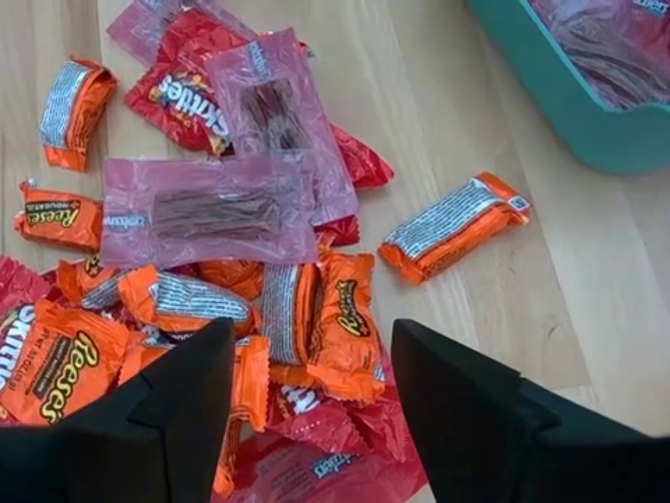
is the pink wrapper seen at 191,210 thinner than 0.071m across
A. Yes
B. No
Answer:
A
